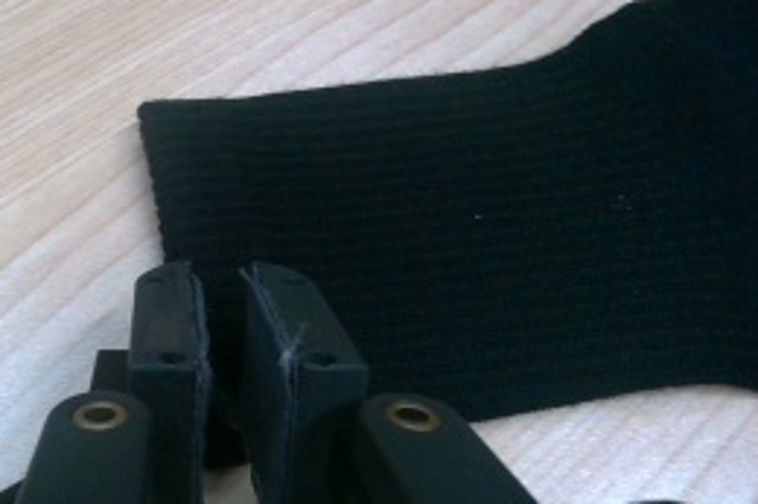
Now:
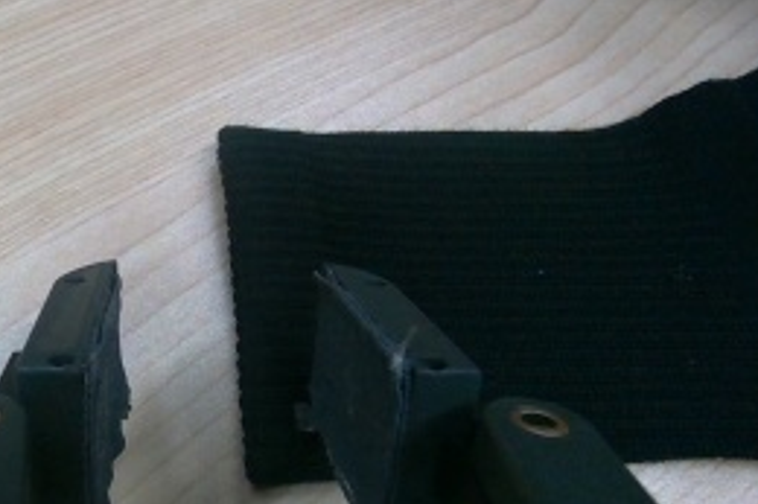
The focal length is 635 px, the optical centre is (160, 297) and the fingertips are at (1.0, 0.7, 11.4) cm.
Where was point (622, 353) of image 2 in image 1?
[561, 292]
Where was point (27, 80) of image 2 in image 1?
out of view
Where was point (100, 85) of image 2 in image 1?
[11, 67]
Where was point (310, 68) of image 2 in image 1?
[226, 27]
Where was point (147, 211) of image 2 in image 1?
[65, 191]
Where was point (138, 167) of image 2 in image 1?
[54, 147]
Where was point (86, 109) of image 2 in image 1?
out of view
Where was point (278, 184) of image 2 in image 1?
[202, 158]
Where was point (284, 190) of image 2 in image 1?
[209, 163]
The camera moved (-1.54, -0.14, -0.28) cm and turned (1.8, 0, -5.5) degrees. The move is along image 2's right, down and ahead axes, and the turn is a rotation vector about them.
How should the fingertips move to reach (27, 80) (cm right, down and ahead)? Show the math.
Match in image 1: out of view, so can't triangulate
Estimated depth ≈ 15.6 cm
Right of the camera = (x - centre x) * depth / focal length = (27 - 160) * 15.6 / 635 = -3.3 cm
Down from the camera = (y - centre y) * depth / focal length = (80 - 297) * 15.6 / 635 = -5.3 cm
From the fingertips = (right, down, depth) - fingertips = (-3.3, -5.3, 15.6) - (1.0, 0.7, 11.4) = (-4.3, -6.0, 4.2) cm
Is that point where the fingertips would close? no
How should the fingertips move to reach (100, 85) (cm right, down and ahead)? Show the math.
Match in image 1: (11, 67)
Lens distortion: small
Without the rotation = (11, 67) rotated by (-1.8, 0, 5.5) degrees = (34, 76)
Shift in x = 34 - 100 = -66 px
Pixels from centre = 34 - 160 = -126 px
Depth = (focal length * move right - pixels from centre * move ahead) / shift = (635 * (-1.54) - (-126) * (-0.28)) / (-66) = (-977.9 - 35.28) / (-66) = -1013.18 / (-66) = 15.4 cm
Right of the camera = (x - centre x) * depth / focal length = (100 - 160) * 15.4 / 635 = -1.5 cm
Down from the camera = (y - centre y) * depth / focal length = (85 - 297) * 15.4 / 635 = -5.1 cm
From the fingertips = (right, down, depth) - fingertips = (-1.5, -5.1, 15.4) - (1.0, 0.7, 11.4) = (-2.5, -5.8, 4.0) cm
Is that point where the fingertips would close? no
